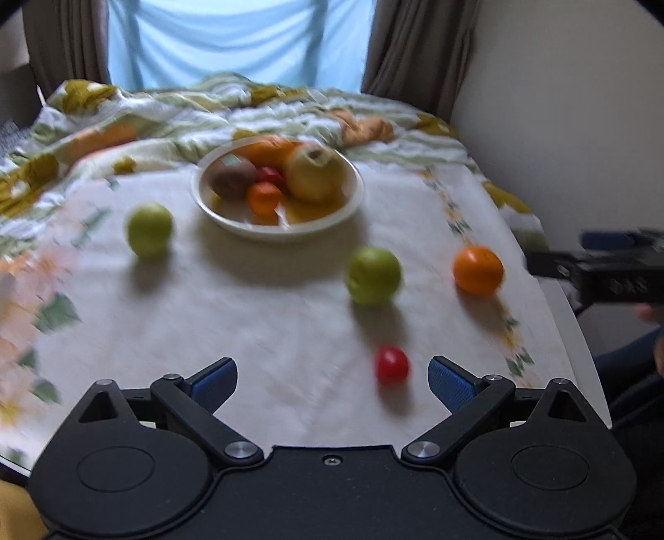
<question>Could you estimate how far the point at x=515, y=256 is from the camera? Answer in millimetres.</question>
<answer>354</answer>
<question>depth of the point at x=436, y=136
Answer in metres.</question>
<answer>0.956</answer>
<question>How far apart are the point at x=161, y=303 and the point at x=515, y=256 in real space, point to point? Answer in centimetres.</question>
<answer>41.3</answer>
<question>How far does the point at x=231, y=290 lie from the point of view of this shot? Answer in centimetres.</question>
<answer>27.2</answer>
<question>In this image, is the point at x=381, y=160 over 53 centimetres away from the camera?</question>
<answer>Yep</answer>
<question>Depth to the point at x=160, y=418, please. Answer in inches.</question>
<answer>3.2</answer>
